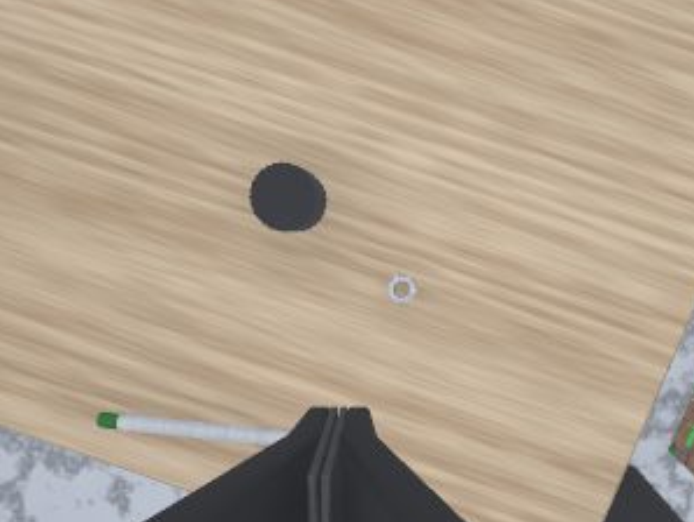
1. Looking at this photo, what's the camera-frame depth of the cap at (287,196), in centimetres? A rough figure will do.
31 cm.
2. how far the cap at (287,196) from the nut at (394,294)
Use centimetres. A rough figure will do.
7 cm.
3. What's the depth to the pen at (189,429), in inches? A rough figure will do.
13 in.
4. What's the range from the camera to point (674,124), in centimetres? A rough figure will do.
31 cm.
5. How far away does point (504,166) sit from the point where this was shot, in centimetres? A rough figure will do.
32 cm.
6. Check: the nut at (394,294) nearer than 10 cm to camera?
No.
